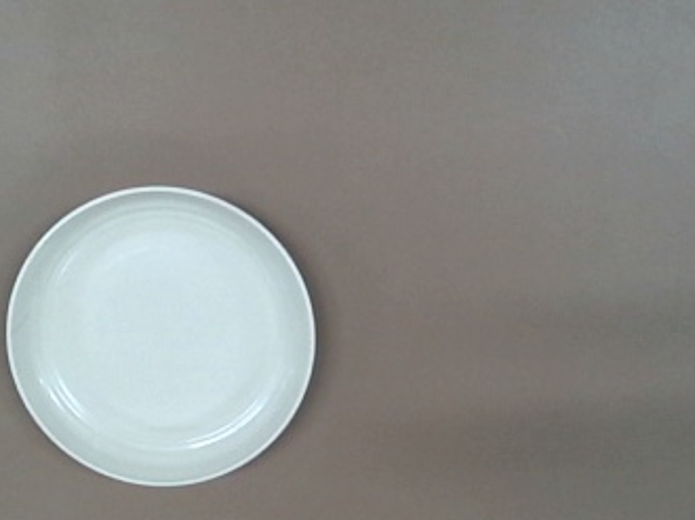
[request] The point @ (163, 335) is how far from the camera?
[reply] About 53.4 cm
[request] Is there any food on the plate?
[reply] No, the plate is empty.
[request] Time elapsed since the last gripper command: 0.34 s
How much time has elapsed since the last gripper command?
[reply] The time elapsed since the last gripper command is 0.34 s.
[request] Find the distance between the spot at pixel (443, 335) and the point @ (163, 335).
[reply] About 18.8 cm
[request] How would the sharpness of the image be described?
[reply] Slightly soft and grainy
[request] What's the camera depth reading for the spot at pixel (662, 184)?
[reply] About 55.6 cm
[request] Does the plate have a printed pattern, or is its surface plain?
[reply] Plain surface
[request] Estimate the distance from the camera to the spot at pixel (443, 335).
[reply] About 55.5 cm
